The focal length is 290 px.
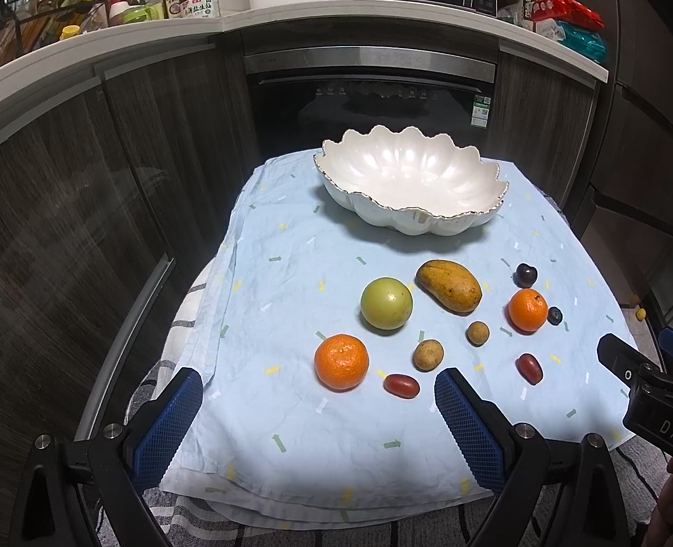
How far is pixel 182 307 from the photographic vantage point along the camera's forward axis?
0.975 ft

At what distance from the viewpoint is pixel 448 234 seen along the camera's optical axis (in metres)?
0.340

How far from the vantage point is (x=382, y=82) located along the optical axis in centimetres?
54.9

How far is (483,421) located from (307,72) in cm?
69.6

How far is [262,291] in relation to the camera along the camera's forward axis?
308 mm

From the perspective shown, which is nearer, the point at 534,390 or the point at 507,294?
the point at 534,390

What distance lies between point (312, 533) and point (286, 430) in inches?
3.49

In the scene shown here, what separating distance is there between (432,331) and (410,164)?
0.329m

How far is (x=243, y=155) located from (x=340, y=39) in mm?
387

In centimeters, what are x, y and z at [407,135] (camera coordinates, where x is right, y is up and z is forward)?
(13.2, 25.2, 48.1)

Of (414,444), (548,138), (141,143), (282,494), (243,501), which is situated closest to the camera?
(243,501)

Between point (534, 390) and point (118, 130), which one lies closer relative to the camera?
point (534, 390)

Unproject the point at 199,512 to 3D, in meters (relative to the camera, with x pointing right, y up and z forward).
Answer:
(-0.095, -0.170, 0.137)

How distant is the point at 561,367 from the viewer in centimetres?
22.6

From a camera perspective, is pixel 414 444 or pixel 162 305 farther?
pixel 162 305

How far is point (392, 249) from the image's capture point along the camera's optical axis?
13.93 inches

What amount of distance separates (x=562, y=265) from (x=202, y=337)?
0.469m

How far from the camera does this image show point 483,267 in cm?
33.0

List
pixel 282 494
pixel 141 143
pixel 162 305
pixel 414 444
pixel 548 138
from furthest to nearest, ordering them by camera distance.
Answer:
1. pixel 548 138
2. pixel 162 305
3. pixel 141 143
4. pixel 414 444
5. pixel 282 494

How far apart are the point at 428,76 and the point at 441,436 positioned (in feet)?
2.202

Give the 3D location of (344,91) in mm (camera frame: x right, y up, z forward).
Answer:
(25, 418, 576)

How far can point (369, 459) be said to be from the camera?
189 mm

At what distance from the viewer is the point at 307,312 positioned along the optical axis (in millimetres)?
289
